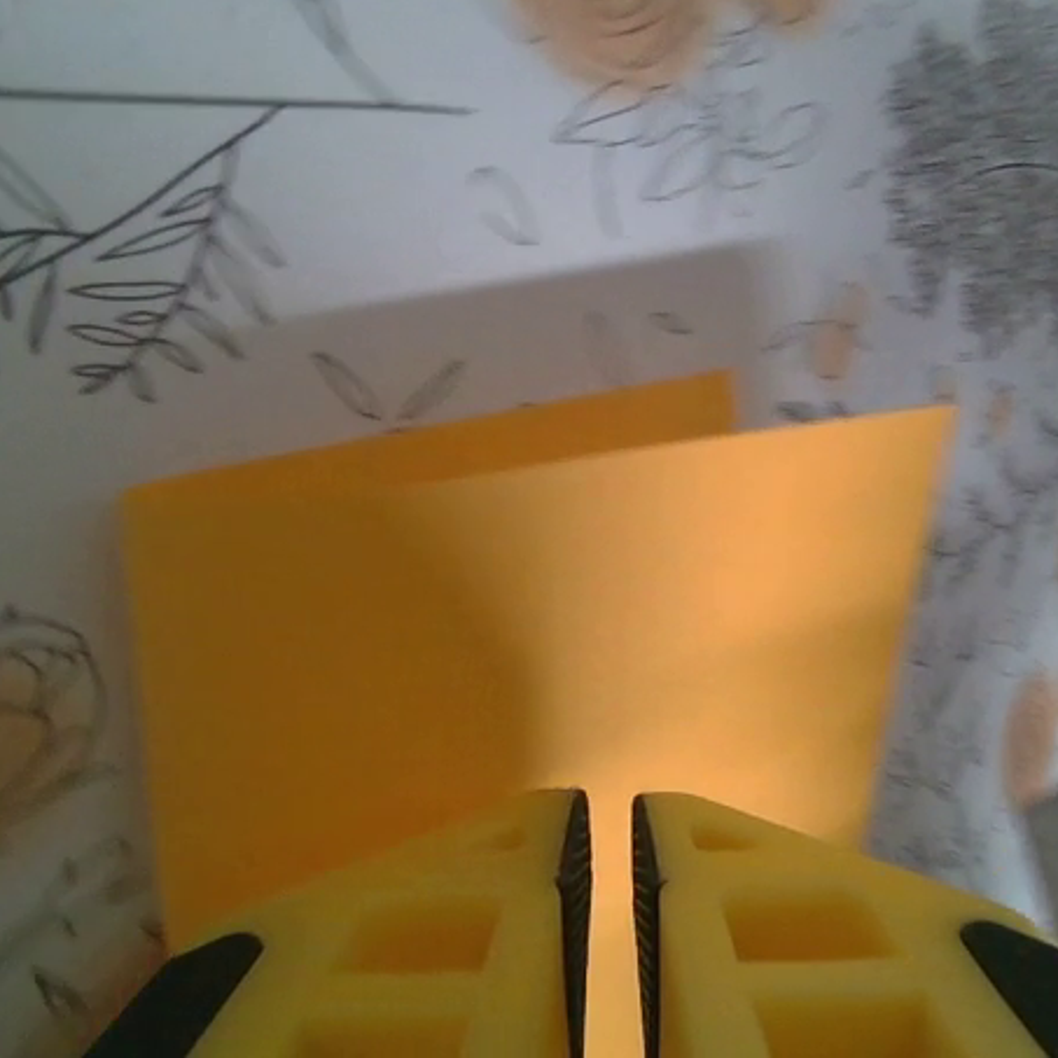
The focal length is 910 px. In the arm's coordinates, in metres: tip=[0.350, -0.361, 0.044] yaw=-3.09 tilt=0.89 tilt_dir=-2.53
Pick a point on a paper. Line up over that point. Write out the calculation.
Paper: pixel (377, 659)
Where the gripper would land: (497, 791)
Offset right in the image ≈ -0.015 m
Offset up in the image ≈ 0.018 m
Image right, in the arm's axes = (cos(yaw), sin(yaw)) = (cos(-3.09), sin(-3.09)) = (-0.999, -0.052)
Image up, in the arm's axes = (-sin(yaw), cos(yaw)) = (0.052, -0.999)
Move = offset right × image right + offset up × image up = -0.015 × (-0.999, -0.052) + 0.018 × (0.052, -0.999) = (0.016, -0.017) m
Target = tip + move = (0.350, -0.361) + (0.016, -0.017) = (0.366, -0.378) m
Length of the move = √(0.016² + (-0.017)²) = 0.023 m
Already lined up (within 0.02 m)? 0.023 ≥ 0.02, so no
